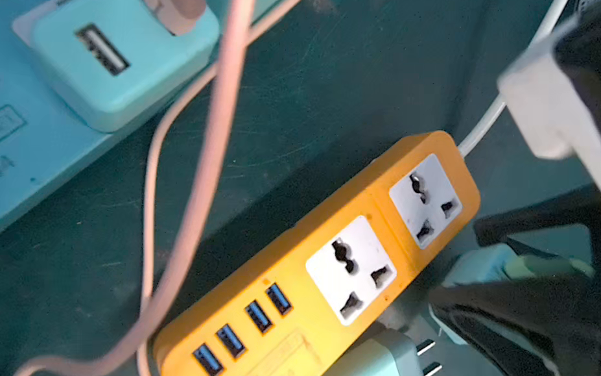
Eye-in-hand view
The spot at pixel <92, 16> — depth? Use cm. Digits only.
12.3

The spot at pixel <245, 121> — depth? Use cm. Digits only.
20.7

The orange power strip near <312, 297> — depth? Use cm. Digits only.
18.8

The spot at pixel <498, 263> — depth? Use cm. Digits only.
20.4

